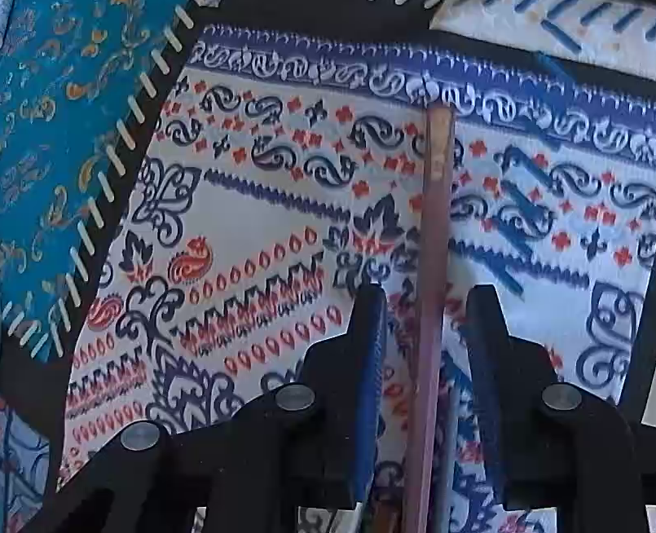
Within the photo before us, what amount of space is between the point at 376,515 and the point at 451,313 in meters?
0.06

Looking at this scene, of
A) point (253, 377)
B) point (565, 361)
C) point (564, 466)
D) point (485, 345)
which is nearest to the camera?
point (564, 466)

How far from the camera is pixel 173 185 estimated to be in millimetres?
161

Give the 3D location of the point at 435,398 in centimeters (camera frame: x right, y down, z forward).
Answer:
(2.6, 3.5, 12.5)

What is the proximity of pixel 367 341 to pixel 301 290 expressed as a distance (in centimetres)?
4.7

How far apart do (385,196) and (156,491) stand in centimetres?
9.8

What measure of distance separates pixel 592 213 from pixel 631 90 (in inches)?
1.52

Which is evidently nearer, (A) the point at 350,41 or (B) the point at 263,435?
(B) the point at 263,435

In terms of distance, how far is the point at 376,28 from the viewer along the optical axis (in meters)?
0.14

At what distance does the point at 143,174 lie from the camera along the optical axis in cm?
16.7

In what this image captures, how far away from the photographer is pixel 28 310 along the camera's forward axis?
18.0 centimetres

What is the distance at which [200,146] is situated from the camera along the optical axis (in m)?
0.16

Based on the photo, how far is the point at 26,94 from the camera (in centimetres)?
20.1

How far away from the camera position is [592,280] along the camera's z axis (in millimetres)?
116

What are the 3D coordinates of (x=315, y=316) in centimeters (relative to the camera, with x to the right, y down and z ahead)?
(-0.4, 1.4, 14.0)

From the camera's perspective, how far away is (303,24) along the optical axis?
155 millimetres

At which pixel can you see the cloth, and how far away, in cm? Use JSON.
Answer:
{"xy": [271, 259], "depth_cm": 14.6}
